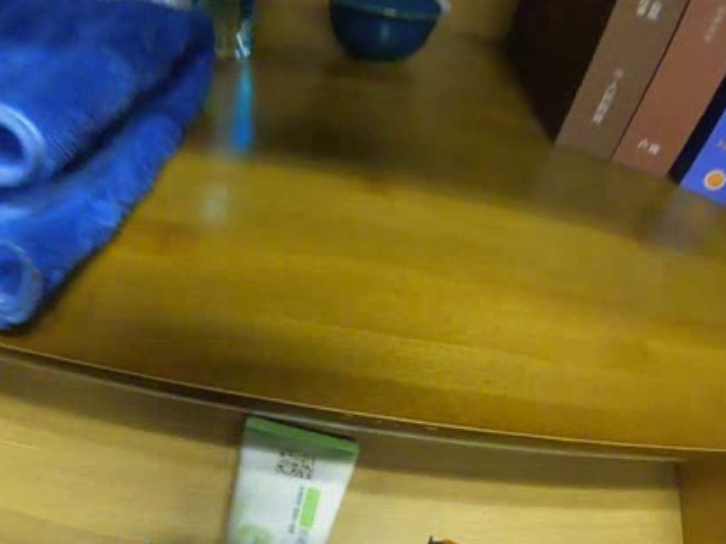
The lidded blue bowl at column 383, row 9 appears at a camera distance of 277 mm.
In camera coordinates, the counter at column 424, row 261 has a depth of 210 mm.
Out of the surface at column 16, row 14 and the surface at column 397, row 67, closest to the camera is the surface at column 16, row 14.
